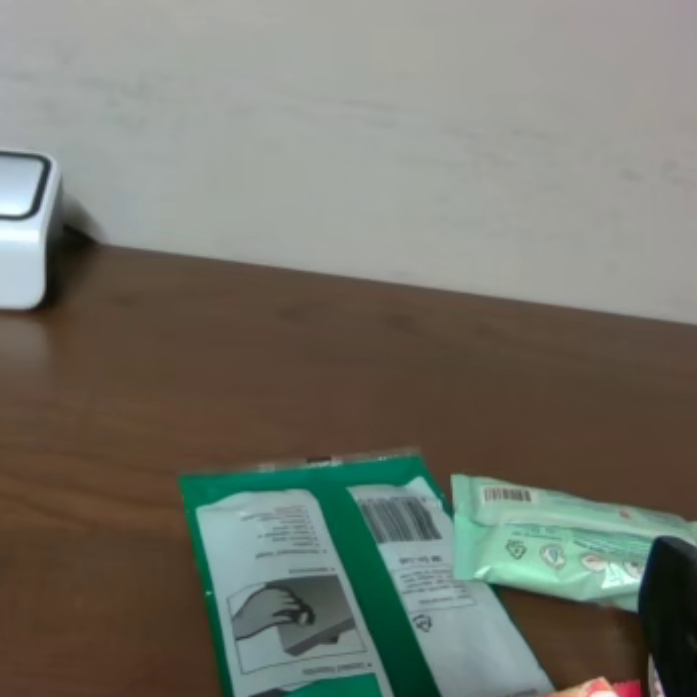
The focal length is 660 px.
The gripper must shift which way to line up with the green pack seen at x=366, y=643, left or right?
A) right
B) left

A) right

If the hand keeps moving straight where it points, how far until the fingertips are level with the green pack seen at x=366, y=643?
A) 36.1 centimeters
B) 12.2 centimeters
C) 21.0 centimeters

B) 12.2 centimeters

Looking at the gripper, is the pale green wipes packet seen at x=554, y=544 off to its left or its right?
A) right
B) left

A) right

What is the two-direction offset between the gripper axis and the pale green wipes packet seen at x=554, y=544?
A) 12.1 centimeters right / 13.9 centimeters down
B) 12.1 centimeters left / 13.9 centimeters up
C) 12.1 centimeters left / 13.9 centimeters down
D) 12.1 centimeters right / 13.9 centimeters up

A) 12.1 centimeters right / 13.9 centimeters down

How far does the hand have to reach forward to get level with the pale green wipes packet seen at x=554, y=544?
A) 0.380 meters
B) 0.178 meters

B) 0.178 meters

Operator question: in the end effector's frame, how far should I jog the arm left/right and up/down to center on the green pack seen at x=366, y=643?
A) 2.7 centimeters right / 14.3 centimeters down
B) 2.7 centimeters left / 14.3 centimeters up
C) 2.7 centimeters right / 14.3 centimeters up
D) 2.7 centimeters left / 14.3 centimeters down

A) 2.7 centimeters right / 14.3 centimeters down

